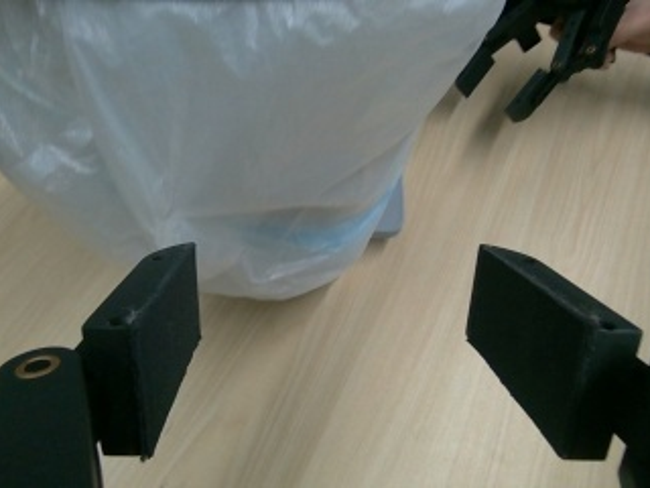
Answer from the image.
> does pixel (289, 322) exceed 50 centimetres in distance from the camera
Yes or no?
No
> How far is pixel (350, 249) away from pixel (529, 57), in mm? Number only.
369
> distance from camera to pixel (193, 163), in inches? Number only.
6.5
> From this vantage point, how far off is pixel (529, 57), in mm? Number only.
493
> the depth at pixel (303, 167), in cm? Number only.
18.4
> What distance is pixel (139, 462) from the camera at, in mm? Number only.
275
